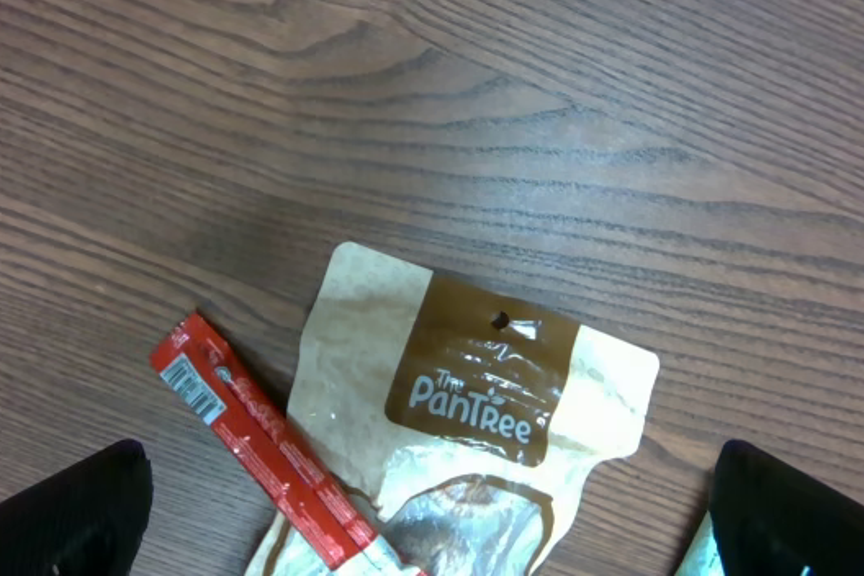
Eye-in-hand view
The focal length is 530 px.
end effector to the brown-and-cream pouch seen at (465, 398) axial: 10.6 cm
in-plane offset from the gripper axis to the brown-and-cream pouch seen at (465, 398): Right by 1.8 cm / down by 6.7 cm
